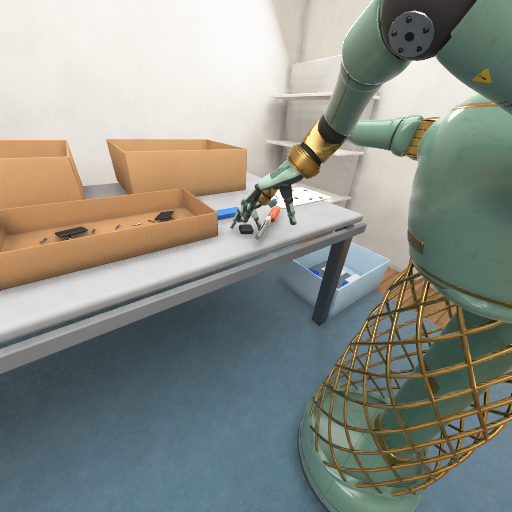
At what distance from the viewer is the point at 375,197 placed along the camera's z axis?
79.87 inches

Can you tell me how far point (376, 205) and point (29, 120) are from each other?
2642 millimetres

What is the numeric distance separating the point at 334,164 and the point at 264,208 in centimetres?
144.8

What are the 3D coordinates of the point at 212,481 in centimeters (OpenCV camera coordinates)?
(-15.6, 80.7, 79.6)

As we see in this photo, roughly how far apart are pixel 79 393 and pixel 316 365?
3.760 feet

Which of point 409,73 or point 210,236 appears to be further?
point 409,73

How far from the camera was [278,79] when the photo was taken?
2233 mm

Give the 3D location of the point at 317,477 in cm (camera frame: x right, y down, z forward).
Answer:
(19.8, 71.3, 71.6)

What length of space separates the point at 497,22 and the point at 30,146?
1519mm

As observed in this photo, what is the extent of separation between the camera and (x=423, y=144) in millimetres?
397

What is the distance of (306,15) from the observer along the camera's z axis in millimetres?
2085

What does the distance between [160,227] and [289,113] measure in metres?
2.36

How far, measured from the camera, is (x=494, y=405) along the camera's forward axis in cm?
41.5

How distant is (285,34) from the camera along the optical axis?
6.810 feet

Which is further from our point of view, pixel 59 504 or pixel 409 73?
pixel 409 73

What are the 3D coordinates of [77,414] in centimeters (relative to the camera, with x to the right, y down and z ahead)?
(-75.9, 67.4, 94.5)

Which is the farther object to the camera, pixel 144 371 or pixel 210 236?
pixel 144 371

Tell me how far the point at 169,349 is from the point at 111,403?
323 millimetres

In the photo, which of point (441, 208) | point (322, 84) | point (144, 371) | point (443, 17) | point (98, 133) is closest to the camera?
point (443, 17)

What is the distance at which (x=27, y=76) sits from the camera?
1321 millimetres

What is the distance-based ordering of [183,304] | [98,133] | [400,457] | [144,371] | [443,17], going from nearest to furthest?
[443,17]
[400,457]
[144,371]
[183,304]
[98,133]

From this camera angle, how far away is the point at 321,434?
766 mm

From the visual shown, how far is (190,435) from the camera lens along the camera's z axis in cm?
90.6
